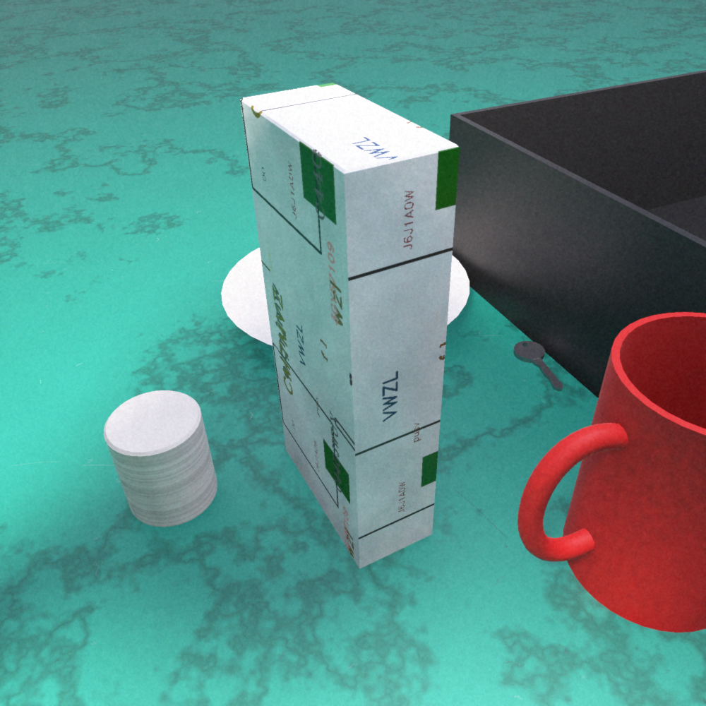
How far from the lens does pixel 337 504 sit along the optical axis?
30.1 cm

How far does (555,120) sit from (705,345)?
28.5cm

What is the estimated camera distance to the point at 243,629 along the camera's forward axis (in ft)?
0.913

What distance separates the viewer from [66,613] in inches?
11.30

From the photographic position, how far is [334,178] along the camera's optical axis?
0.191 m

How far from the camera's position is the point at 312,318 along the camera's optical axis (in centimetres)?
25.0

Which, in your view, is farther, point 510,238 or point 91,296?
point 91,296

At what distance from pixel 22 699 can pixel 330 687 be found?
124mm

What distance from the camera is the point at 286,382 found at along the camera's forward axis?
31.6 centimetres

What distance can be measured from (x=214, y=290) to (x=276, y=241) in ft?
0.843

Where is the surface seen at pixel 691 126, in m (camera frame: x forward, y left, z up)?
(0.555, -0.294, 0.196)

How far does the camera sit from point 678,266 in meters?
0.308

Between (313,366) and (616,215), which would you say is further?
(616,215)

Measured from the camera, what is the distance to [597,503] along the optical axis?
0.263m

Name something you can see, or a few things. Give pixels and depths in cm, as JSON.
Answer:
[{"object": "key", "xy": [536, 358], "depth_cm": 41.9}, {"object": "mug", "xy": [636, 481], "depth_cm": 23.8}]

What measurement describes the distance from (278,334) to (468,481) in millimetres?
130

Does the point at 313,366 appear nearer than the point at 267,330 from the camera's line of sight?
Yes

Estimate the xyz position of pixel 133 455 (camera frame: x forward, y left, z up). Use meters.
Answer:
(0.291, 0.100, -0.047)
